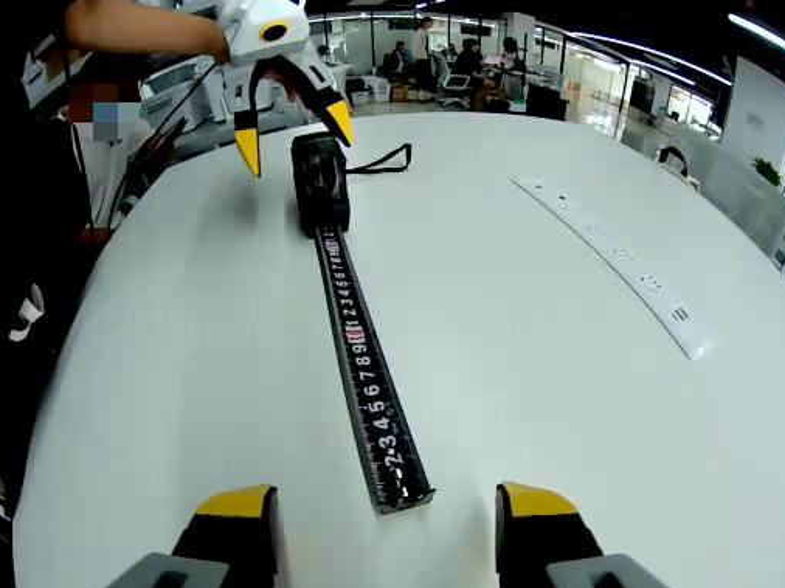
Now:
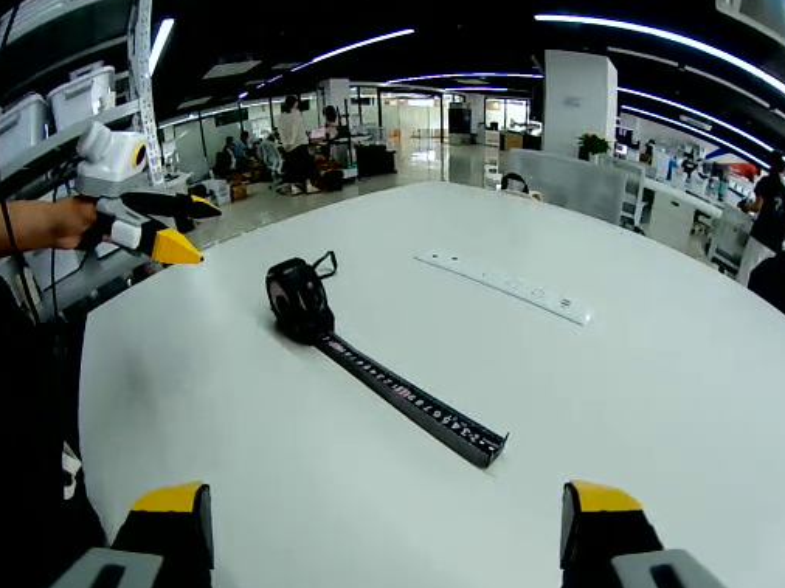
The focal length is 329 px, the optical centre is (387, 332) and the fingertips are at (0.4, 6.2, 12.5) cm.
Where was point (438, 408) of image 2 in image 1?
[379, 383]
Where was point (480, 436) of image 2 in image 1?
[400, 460]
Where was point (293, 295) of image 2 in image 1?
[300, 171]
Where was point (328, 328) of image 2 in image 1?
[338, 223]
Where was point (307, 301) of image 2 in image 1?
[315, 182]
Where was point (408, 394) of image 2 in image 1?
[360, 342]
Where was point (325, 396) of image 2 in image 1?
[283, 298]
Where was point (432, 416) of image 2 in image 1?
[362, 387]
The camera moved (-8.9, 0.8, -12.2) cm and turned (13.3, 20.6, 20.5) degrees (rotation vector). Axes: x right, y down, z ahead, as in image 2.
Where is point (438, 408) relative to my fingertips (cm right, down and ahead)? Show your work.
Same point in image 1: (379, 383)
Lens distortion: small
With the camera's turn undone = (379, 383) rotated by (-13.3, -20.6, -20.5) degrees = (288, 494)
Disparity in x = 288 − 438 = -150 px
Pixels from centre = 288 − 387 = -99 px
Depth = (focal length × move right − pixels from centre × move ahead) ÷ disparity = (329 × (-8.9) − (-99) × (-12.2)) ÷ (-150) = (-2928.1 − 1207.8) ÷ (-150) = -4135.9 ÷ (-150) = 27.6 cm
Right of the camera = (x − centre x) × depth ÷ focal length = (438 − 387) × 27.6 ÷ 329 = 4.3 cm
Down from the camera = (y − centre y) × depth ÷ focal length = (408 − 332) × 27.6 ÷ 329 = 6.4 cm
Offset = (right, down, depth) − fingertips = (4.3, 6.4, 27.6) − (0.4, 6.2, 12.5) = (3.9, 0.2, 15.1) cm
Would the fingertips close on that exact spot? no
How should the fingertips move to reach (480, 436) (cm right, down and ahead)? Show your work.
Same point in image 1: (400, 460)
Lens distortion: small
With the camera's turn undone = (400, 460) rotated by (-13.3, -20.6, -20.5) degrees = (342, 570)
Disparity in x = 342 − 480 = -138 px
Pixels from centre = 342 − 387 = -45 px
Depth = (focal length × move right − pixels from centre × move ahead) ÷ disparity = (329 × (-8.9) − (-45) × (-12.2)) ÷ (-138) = (-2928.1 − 549) ÷ (-138) = -3477.1 ÷ (-138) = 25.2 cm
Right of the camera ≈ 7.5 cm
Down from the camera ≈ 8.5 cm
Offset = (right, down, depth) − fingertips = (7.5, 8.5, 25.2) − (0.4, 6.2, 12.5) = (7.1, 2.3, 12.7) cm
Would the fingertips close on that exact spot? no
